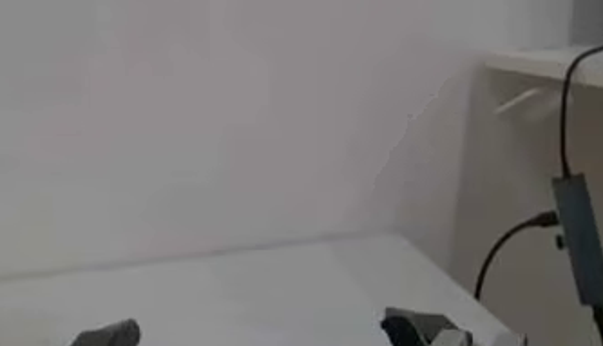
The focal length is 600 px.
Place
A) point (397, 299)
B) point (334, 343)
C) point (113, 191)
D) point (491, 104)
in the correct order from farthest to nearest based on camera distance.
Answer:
1. point (491, 104)
2. point (113, 191)
3. point (397, 299)
4. point (334, 343)

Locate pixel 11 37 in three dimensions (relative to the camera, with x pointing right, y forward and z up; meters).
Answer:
(-0.310, 0.609, 0.146)

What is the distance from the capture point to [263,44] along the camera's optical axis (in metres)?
0.68

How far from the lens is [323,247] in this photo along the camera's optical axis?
29.41 inches

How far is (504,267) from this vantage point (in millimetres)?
820

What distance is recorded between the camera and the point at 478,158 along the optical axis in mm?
792

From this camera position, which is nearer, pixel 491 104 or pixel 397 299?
pixel 397 299

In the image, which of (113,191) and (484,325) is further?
(113,191)

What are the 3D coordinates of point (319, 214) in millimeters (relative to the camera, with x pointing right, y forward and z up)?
(21, 762, -53)

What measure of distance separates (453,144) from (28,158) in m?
0.52

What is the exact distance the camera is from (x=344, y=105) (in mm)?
730

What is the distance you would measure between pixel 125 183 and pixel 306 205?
225 millimetres

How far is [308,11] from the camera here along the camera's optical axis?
0.69 meters

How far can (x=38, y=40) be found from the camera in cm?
61.7

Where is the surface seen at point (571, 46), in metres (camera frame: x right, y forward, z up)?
(0.327, 0.775, 0.155)

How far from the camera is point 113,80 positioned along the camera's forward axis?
650 millimetres

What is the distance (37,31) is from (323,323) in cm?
42.5

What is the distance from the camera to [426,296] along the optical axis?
24.43 inches

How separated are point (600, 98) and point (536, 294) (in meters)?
0.27

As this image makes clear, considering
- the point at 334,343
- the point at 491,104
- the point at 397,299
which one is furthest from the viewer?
the point at 491,104

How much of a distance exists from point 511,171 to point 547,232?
9.0 centimetres

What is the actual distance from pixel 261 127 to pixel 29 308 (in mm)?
329

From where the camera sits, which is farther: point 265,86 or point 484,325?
point 265,86
